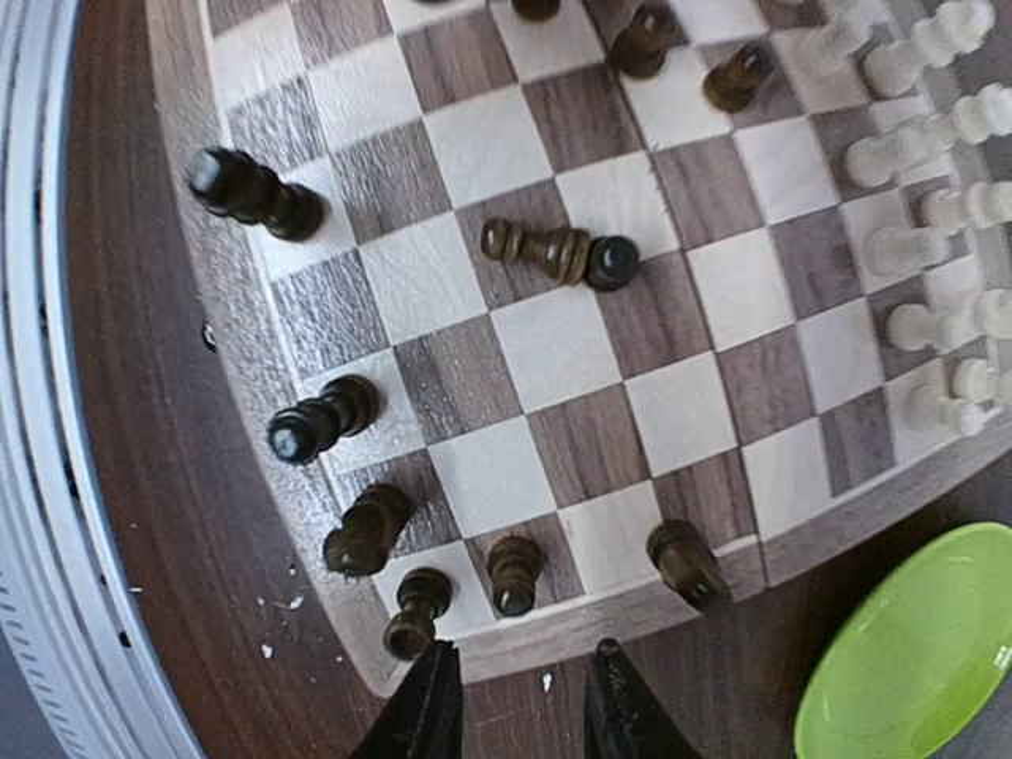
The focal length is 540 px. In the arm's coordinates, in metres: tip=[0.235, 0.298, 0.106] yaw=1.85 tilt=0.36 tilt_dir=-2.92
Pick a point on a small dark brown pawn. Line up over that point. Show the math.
Small dark brown pawn: at (427, 589)
Where the gripper would land: (518, 569)
Offset right in the image ~ -0.027 m
Offset up in the image ~ -0.011 m
Image right, in the arm's axes = (cos(yaw), sin(yaw)) = (cos(1.85), sin(1.85)) = (-0.276, 0.961)
Image up, in the arm's axes = (-sin(yaw), cos(yaw)) = (-0.961, -0.276)
Move = offset right * image right + offset up * image up = -0.027 * (-0.276, 0.961) + (-0.011) * (-0.961, -0.276) = (0.018, -0.023) m
Target = tip + move = (0.235, 0.298) + (0.018, -0.023) = (0.253, 0.275) m
Distance to move = sqrt(0.018**2 + (-0.023)**2) = 0.029 m
Lined up already (within 0.02 m)? 0.029 >= 0.02, so no
